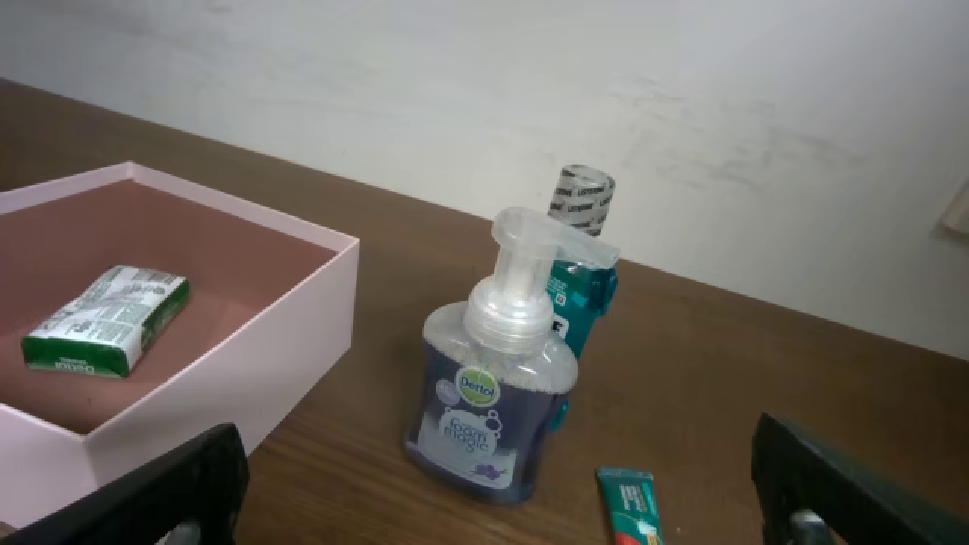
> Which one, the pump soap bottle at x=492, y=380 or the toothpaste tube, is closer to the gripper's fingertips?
The pump soap bottle
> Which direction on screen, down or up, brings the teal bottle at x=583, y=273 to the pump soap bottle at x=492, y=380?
Down
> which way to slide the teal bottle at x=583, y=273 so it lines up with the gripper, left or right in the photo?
Left
